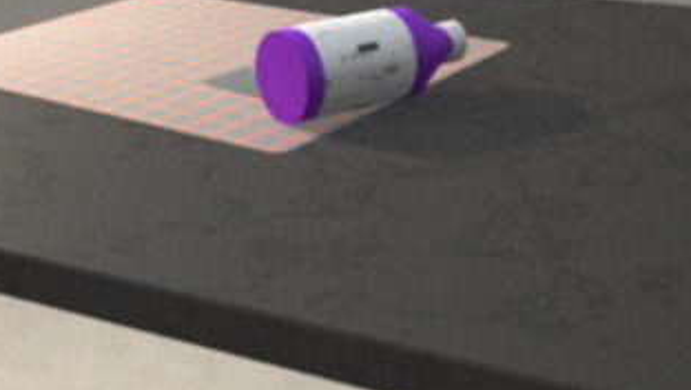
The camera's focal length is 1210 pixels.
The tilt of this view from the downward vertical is 68°.
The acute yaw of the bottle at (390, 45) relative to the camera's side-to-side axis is 36°.
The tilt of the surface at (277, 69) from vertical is 0°.
